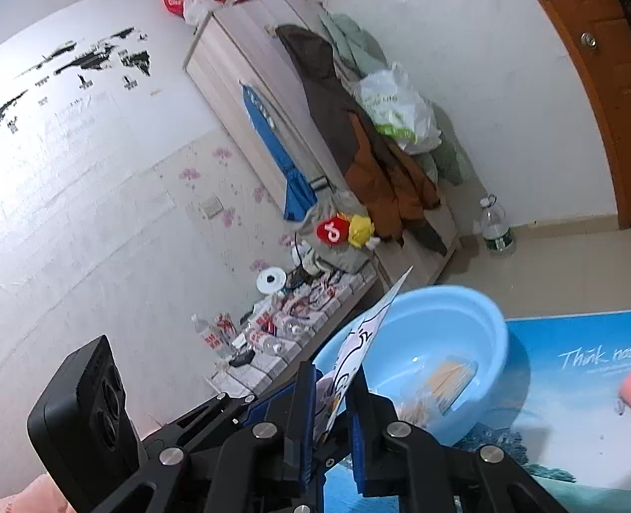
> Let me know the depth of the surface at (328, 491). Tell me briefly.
Its depth is about 30 cm.
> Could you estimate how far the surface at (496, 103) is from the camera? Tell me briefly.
113 cm.
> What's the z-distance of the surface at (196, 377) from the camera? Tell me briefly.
Close to 118 cm.
